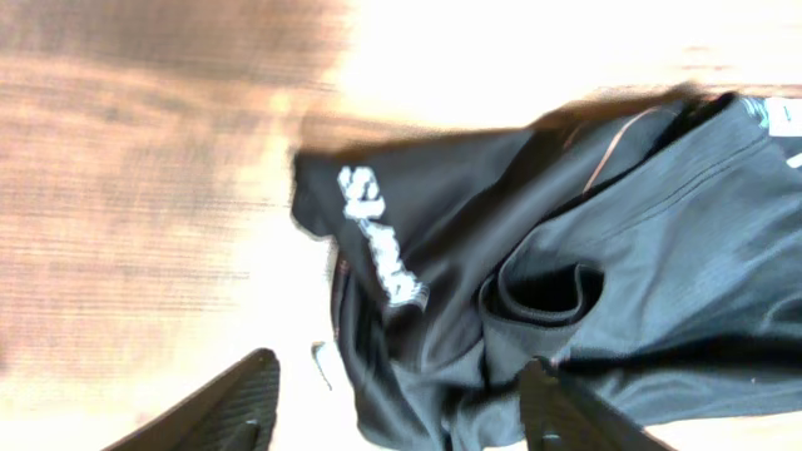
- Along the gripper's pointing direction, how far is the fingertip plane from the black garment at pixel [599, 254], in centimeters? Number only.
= 5.3
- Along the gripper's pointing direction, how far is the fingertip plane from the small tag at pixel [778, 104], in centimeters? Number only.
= 7.0
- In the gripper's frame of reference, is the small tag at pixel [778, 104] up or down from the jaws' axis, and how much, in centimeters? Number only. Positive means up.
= 4.9
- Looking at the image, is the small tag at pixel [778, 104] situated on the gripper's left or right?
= right
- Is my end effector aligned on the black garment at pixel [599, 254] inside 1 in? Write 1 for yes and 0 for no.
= 0
